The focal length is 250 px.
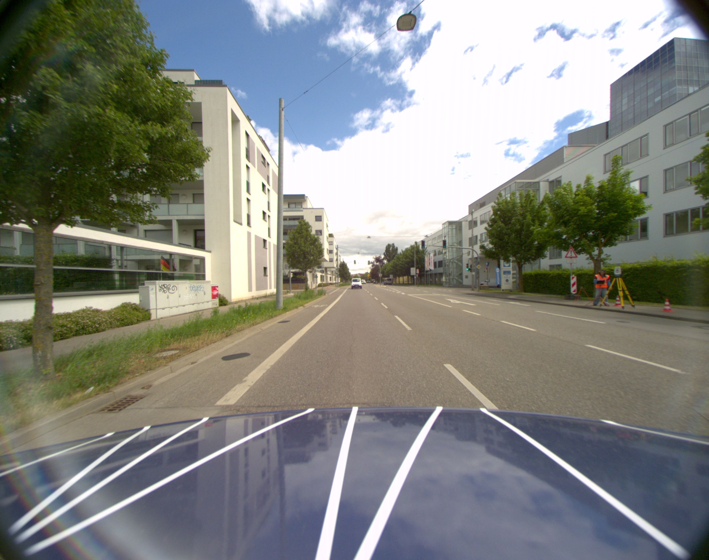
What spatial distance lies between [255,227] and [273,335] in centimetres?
1767

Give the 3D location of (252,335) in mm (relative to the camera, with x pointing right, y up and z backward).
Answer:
(-3230, -1646, -7743)

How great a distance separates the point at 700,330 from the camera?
7365 mm

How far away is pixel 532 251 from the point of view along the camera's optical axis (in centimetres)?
2092

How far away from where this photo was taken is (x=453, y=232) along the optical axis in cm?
5460

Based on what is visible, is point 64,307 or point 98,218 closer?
point 98,218

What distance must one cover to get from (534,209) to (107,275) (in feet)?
93.1

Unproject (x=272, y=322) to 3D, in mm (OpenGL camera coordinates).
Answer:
(-3289, -1558, -9839)

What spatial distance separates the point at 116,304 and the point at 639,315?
853 inches

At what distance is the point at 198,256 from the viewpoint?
1645cm

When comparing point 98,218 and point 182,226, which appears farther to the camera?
point 182,226

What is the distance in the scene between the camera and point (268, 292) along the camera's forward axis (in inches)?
1034

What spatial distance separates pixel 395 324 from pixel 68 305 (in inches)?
460

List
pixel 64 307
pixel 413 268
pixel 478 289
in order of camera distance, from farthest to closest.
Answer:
pixel 413 268 > pixel 478 289 > pixel 64 307

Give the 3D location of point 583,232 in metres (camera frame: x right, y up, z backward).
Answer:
(14.56, 3.25, -15.96)

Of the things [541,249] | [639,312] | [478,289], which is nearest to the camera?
[639,312]

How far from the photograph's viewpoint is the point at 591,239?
16733 mm

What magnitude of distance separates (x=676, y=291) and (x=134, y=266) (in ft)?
114

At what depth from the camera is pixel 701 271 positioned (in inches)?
453

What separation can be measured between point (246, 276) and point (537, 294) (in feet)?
82.5

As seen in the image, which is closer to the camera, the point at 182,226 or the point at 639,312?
the point at 639,312

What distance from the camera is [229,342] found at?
6621 mm

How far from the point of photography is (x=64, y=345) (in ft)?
22.6
